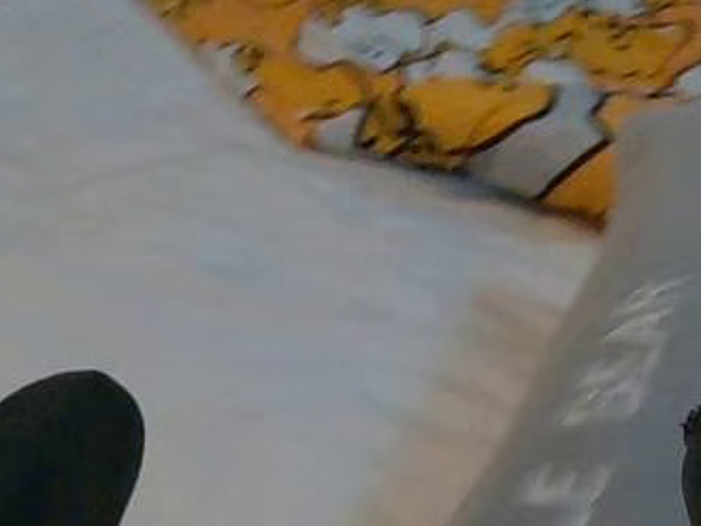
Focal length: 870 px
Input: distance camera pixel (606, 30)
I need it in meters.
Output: 0.850 m.
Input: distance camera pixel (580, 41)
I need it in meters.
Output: 0.826 m.
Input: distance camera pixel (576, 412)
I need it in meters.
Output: 0.227 m.
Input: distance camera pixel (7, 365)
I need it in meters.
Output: 0.432 m.
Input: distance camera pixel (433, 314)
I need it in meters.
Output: 0.474 m.
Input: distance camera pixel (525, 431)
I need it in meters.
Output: 0.244 m.
